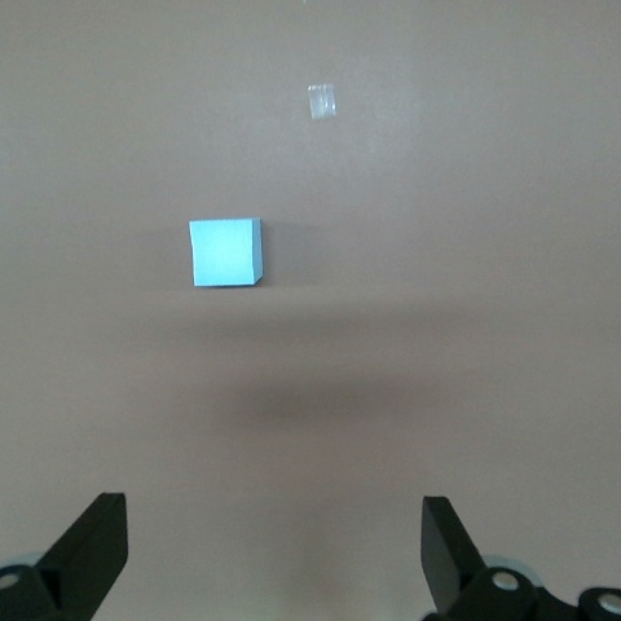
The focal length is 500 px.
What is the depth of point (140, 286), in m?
0.548
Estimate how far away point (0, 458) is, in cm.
60.6
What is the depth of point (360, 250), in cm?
52.8
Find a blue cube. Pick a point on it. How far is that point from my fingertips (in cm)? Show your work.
Where the fingertips would meet: at (276, 505), depth: about 16.4 cm
Blue cube: at (228, 252), depth: about 48.2 cm
Ahead = object depth - fingertip depth = 48.2 - 16.4 = 31.8 cm
Right of the fingertips: about -6.6 cm
Down from the fingertips: about -12.3 cm
Straight-line distance = sqrt(ahead^2 + right^2 + down^2) = sqrt(31.8^2 + (-6.6)^2 + (-12.3)^2) = 34.7 cm
